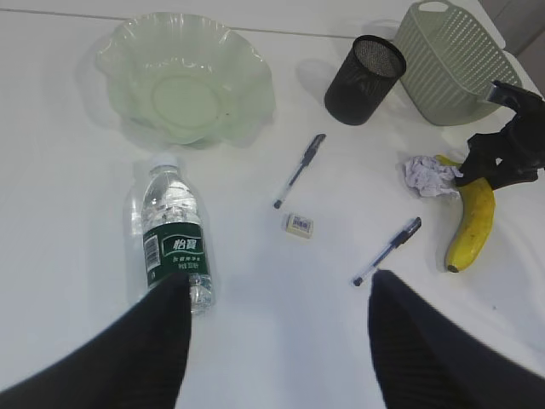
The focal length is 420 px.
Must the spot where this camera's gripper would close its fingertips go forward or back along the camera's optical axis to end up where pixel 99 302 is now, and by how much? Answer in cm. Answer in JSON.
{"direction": "forward", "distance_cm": 28.9}

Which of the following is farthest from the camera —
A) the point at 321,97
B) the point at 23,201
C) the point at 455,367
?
the point at 321,97

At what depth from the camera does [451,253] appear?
55.3 centimetres

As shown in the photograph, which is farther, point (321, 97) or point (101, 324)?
point (321, 97)

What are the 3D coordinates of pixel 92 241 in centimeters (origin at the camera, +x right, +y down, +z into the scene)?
(-18.7, 5.3, 43.6)

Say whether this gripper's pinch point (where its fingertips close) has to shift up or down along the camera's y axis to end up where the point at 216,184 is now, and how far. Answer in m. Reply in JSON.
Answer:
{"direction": "up", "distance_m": 0.039}

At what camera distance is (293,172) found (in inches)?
22.23

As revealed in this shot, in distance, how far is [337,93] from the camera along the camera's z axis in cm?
61.9

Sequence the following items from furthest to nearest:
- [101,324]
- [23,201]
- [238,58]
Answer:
[238,58], [23,201], [101,324]

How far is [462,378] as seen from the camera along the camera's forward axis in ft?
0.23

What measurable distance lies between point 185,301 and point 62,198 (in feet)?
1.30

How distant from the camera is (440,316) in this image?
92 mm

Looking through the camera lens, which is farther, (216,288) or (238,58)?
(238,58)

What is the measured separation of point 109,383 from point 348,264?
471 millimetres

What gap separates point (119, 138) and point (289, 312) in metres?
0.29

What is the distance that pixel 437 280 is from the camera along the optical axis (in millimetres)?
549

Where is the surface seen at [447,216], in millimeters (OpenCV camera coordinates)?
(253, 38, 613)

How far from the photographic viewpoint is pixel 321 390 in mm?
433

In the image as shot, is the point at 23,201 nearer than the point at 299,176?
Yes

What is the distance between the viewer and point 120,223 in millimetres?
455

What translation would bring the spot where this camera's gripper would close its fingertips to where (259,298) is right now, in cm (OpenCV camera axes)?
(-1.8, 8.8, 34.1)

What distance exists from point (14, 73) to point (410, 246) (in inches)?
21.36

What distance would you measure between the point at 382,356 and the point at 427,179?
0.52 metres

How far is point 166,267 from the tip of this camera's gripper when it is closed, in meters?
0.29

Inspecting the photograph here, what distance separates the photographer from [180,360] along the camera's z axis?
0.11 metres

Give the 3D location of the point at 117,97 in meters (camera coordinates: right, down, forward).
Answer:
(-0.189, -0.112, 0.509)

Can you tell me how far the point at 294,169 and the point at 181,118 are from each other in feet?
0.54
